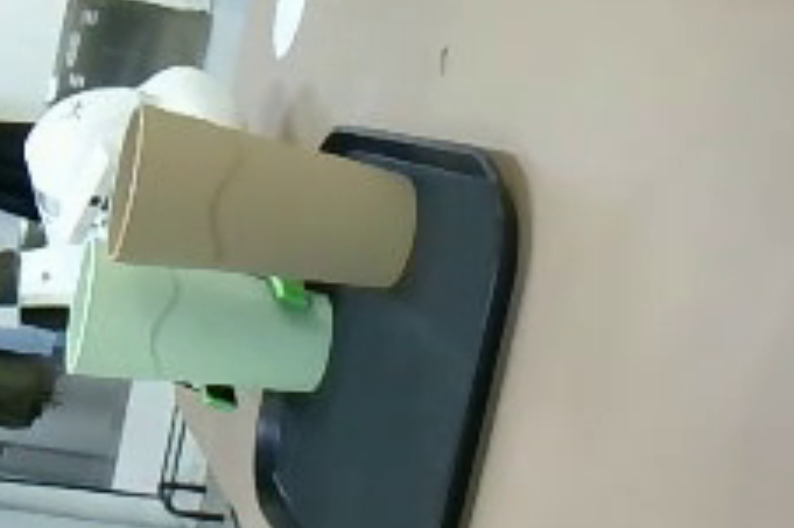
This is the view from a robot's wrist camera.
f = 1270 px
What would the tan cup at (208, 194) measure tip to tip, in millimetres?
=> Roughly 163 mm at its longest.
With the gripper opened to 200 mm, will the tan cup at (208, 194) fit between the fingers? True or false?
=> True.
What depth does the camera see the tan cup at (208, 194) at, in millimetres?
=> About 639 mm.
